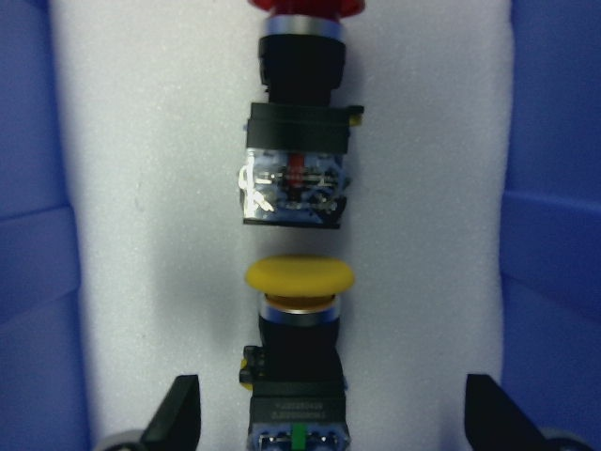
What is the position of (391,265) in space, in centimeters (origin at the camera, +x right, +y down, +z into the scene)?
(3.9, 1.7, 19.2)

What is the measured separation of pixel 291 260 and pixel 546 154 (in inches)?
3.96

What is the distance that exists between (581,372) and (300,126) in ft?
0.404

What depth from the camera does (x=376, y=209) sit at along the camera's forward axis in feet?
0.616

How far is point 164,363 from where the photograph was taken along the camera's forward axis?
196 millimetres

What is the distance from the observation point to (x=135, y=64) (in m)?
0.177

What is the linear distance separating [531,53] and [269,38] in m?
0.100

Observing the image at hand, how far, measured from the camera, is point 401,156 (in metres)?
0.184

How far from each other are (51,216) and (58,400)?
0.076 m

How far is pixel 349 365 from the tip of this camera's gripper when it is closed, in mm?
39

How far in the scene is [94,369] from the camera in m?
0.197

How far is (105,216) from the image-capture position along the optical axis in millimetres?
186

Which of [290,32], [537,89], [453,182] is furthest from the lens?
[453,182]

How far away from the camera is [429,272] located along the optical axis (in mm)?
193

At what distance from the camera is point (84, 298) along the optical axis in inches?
7.54

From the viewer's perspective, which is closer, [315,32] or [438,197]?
[315,32]

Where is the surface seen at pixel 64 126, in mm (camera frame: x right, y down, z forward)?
(-99, -42, 181)

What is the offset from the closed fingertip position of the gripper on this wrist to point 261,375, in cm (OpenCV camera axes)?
(-2.8, -0.3, 0.1)

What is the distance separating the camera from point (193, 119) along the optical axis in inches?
7.11

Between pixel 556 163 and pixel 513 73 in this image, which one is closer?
pixel 556 163

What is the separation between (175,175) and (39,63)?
0.216ft

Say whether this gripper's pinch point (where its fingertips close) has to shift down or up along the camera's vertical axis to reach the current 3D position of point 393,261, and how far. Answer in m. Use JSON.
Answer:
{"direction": "up", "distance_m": 0.042}

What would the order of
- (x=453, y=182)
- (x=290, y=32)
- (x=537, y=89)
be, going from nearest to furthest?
(x=290, y=32) → (x=537, y=89) → (x=453, y=182)

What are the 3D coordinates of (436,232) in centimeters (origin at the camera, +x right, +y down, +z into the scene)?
(5.8, 0.2, 19.0)

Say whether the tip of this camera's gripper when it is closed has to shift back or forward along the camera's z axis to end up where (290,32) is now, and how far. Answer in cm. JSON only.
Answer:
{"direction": "back", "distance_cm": 1.8}

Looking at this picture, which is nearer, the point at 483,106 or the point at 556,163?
the point at 556,163

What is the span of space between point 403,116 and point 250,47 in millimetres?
69
